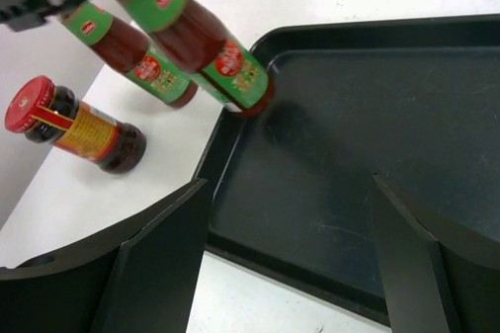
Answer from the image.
Query: How far to the side of the end effector does the red-lidded jar at (x=44, y=112) lie? Report lengths in cm.
Result: left by 25.3
Query: Which side of the fingers is the black tray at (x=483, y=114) on, and how far over? Report lengths in cm.
Result: right by 14.3
Query: How far ahead, along the approach direction, is the red-lidded jar at (x=44, y=112) from the gripper fingers? Report lengths in cm.
Result: 18.8
